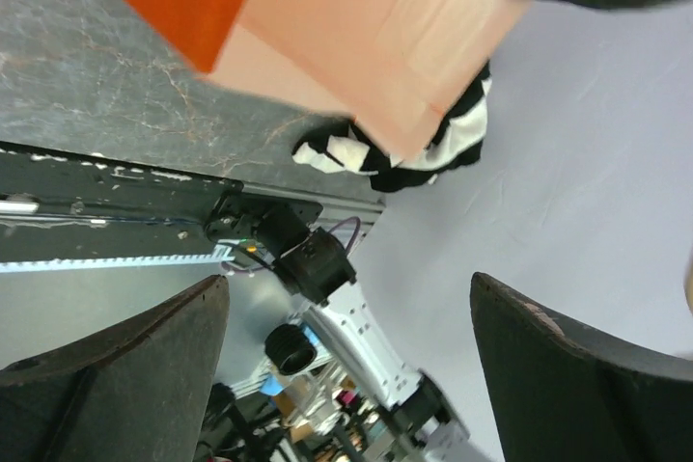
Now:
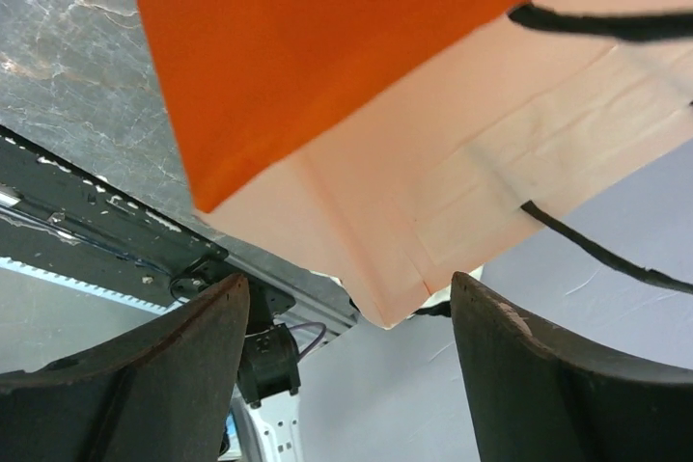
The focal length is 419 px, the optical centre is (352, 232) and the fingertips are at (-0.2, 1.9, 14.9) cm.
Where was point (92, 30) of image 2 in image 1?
[8, 2]
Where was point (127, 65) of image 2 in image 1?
[62, 27]
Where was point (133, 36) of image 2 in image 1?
out of view
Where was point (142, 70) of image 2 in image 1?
[78, 27]
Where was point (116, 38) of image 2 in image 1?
[35, 1]
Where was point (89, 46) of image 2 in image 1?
[15, 21]
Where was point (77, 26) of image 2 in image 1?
out of view
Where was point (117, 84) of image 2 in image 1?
[62, 52]
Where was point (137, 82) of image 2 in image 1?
[80, 42]
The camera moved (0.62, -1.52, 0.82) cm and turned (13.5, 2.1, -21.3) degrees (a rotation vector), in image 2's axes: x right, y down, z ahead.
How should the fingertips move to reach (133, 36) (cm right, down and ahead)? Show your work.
Match in image 1: out of view, so can't triangulate
Estimated depth ≈ 29.1 cm
Right of the camera ≈ -15.4 cm
Down from the camera ≈ -13.9 cm
Offset = (right, down, depth) - fingertips = (-15.4, -13.9, 29.1) - (-0.2, 1.9, 14.9) = (-15.2, -15.8, 14.2) cm
Would the fingertips close on that exact spot? no
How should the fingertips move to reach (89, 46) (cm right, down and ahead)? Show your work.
Match in image 1: (15, 21)
Lens distortion: small, but there's too little parallax to triangulate reliably
Estimated depth ≈ 28.5 cm
Right of the camera ≈ -18.2 cm
Down from the camera ≈ -12.8 cm
Offset = (right, down, depth) - fingertips = (-18.2, -12.8, 28.5) - (-0.2, 1.9, 14.9) = (-18.0, -14.7, 13.6) cm
Would the fingertips close on that exact spot? no
